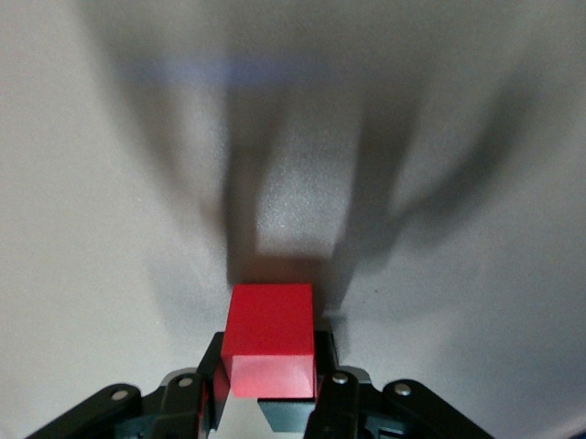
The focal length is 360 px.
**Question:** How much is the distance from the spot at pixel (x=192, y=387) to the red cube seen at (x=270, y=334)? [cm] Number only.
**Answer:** 3.4

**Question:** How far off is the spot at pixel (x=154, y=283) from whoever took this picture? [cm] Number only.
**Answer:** 17.1

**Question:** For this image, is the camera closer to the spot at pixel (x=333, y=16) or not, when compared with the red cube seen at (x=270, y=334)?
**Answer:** Yes

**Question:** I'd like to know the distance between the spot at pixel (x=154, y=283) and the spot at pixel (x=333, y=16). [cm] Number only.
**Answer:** 13.9

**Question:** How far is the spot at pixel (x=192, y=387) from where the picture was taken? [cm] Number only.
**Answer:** 11.3

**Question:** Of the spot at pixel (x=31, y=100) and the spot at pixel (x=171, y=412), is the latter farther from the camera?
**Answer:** No

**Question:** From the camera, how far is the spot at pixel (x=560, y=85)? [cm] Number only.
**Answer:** 10.0

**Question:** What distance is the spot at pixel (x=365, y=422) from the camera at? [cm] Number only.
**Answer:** 10.4

